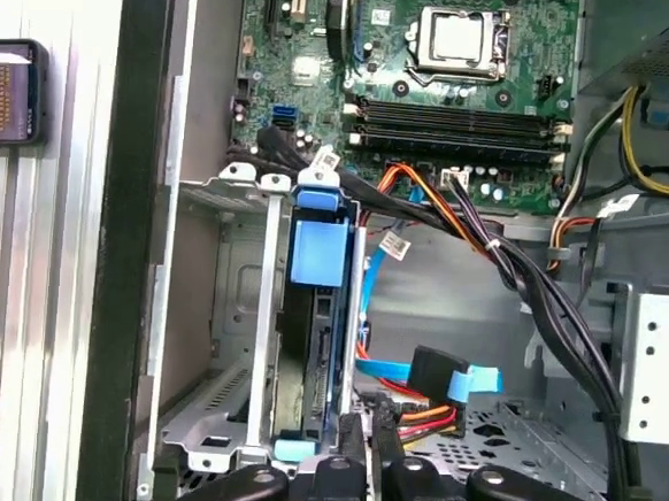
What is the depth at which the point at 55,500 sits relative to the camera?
0.348 meters

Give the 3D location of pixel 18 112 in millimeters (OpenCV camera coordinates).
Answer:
(-238, -104, 343)

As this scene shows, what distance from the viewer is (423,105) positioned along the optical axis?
0.326 meters

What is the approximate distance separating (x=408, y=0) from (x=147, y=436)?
0.328 m

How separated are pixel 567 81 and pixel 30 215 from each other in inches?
16.57

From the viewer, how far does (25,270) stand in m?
0.353

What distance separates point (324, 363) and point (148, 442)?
0.255 ft

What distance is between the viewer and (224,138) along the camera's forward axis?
1.045 ft

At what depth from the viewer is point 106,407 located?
17.5cm

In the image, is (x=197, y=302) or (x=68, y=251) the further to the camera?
(x=68, y=251)

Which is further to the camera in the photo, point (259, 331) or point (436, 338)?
point (436, 338)

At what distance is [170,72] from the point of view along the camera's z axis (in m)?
0.182

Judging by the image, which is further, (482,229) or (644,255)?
(482,229)

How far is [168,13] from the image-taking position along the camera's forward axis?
178 millimetres

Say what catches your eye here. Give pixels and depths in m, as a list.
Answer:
- disk (318, 354): 0.196 m
- metal drive cage (231, 307): 0.346 m

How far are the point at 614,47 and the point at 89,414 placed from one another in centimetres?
36.4

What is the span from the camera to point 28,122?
1.125 feet

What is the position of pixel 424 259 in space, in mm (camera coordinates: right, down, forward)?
(70, 7, 350)
